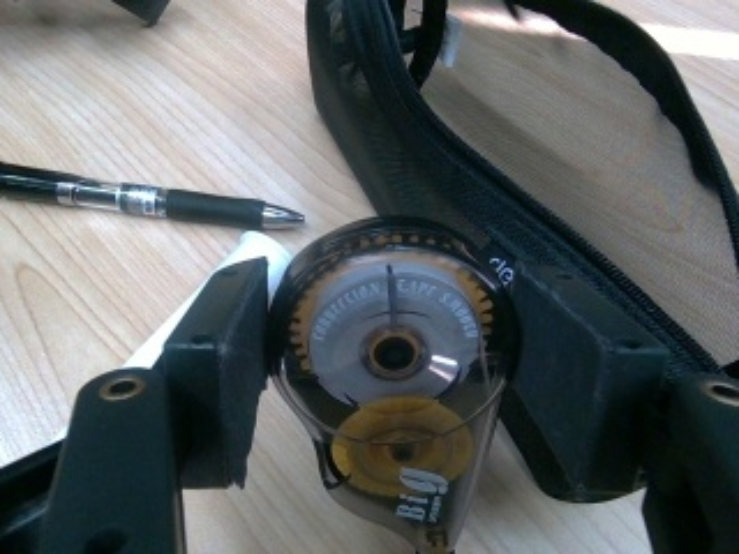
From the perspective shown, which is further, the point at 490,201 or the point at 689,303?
the point at 689,303

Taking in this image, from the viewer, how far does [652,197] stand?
23.9 cm

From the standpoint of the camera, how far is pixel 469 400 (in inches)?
3.48

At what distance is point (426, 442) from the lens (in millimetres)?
89

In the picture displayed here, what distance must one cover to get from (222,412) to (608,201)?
215 mm

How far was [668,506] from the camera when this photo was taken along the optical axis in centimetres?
6.8

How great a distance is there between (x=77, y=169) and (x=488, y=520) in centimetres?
20.6

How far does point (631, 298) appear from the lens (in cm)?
9.6

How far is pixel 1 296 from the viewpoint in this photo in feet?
0.558

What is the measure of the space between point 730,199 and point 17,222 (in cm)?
23.5

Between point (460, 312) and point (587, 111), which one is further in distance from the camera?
point (587, 111)

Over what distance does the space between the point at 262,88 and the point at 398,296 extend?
19.8 cm

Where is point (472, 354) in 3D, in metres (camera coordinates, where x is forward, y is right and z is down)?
(0.088, 0.018, 0.013)

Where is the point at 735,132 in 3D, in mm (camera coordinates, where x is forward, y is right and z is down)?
(275, 192, -76)

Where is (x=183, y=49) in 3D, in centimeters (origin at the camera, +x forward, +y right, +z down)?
(26.1, -9.9, -12.1)

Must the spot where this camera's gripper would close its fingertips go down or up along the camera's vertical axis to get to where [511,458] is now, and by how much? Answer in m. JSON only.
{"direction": "down", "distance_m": 0.051}

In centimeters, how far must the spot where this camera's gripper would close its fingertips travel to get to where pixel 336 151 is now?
13.5

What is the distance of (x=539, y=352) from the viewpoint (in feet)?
0.286

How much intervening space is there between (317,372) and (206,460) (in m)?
0.025

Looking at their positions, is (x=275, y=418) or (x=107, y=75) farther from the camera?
(x=107, y=75)

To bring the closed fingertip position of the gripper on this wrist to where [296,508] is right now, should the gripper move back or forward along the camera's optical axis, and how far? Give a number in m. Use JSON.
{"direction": "forward", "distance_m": 0.033}

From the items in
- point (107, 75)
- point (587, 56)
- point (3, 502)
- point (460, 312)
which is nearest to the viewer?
point (3, 502)

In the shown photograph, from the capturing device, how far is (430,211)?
0.140m

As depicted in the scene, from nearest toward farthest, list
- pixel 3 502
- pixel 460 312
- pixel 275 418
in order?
pixel 3 502
pixel 460 312
pixel 275 418

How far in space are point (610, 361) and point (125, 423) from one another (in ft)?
0.209

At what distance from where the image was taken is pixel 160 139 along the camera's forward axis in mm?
221

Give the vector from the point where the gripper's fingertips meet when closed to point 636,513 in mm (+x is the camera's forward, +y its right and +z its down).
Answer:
(45, 79, 66)
